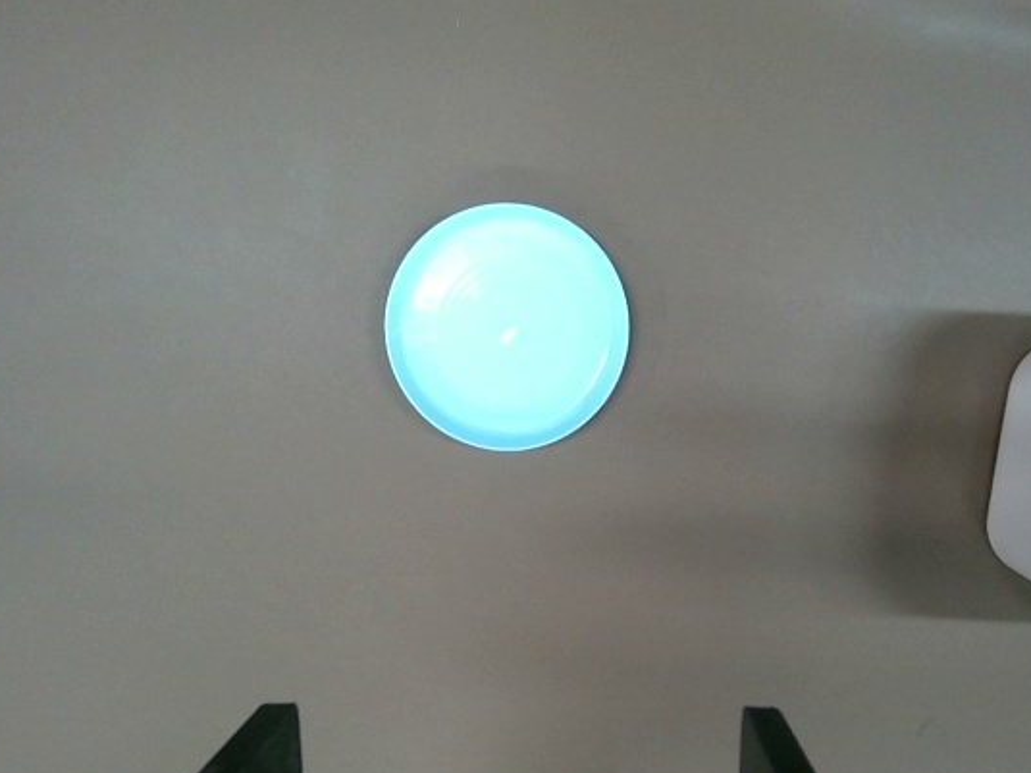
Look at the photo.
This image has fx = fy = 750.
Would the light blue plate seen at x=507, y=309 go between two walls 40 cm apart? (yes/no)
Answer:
Yes.
